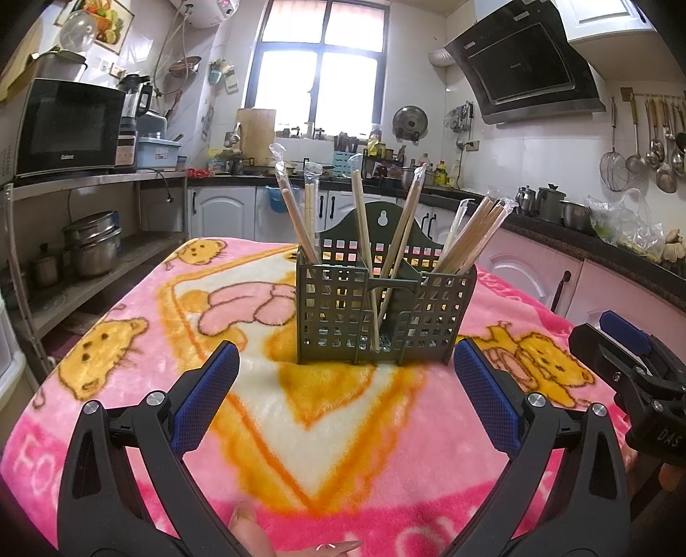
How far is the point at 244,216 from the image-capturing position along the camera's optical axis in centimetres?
141.1

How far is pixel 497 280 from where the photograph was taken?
57.5 cm

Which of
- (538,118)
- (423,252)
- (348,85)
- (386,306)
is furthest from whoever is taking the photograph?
(348,85)

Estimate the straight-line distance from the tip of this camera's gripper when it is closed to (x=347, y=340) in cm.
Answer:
13.2

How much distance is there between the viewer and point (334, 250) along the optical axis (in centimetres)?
29.6

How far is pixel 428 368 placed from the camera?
264mm

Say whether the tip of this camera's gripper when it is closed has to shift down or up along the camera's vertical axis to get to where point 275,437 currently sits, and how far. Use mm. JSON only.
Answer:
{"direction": "down", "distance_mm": 89}

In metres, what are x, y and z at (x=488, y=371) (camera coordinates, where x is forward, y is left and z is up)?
(0.082, -0.054, -0.036)

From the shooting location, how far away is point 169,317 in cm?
29.6

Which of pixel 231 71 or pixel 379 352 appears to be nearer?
pixel 379 352

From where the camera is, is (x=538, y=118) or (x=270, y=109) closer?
(x=538, y=118)

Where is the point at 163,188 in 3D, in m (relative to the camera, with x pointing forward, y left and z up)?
(1.238, 1.053, 0.498)

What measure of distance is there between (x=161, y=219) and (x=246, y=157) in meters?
0.774

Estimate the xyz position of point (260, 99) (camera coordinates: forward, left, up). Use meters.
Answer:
(1.752, 0.677, 1.431)

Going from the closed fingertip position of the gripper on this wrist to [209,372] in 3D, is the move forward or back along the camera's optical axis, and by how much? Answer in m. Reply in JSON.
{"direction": "back", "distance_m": 0.049}

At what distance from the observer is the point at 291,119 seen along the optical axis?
1.836 meters

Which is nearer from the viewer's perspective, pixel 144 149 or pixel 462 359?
pixel 462 359

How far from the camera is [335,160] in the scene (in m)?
1.870

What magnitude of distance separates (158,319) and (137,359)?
0.086 meters

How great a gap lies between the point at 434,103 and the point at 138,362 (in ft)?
7.929

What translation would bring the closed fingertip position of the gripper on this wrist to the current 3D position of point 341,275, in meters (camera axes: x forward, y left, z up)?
(0.102, 0.001, 0.033)

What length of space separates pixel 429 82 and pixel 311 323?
238.1 cm

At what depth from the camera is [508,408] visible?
2.49 inches

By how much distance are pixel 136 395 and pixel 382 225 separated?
1.025 feet

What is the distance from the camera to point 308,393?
0.218 m

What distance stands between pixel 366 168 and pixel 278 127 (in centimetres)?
77.6

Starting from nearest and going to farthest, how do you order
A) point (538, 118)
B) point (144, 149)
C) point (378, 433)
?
1. point (378, 433)
2. point (144, 149)
3. point (538, 118)
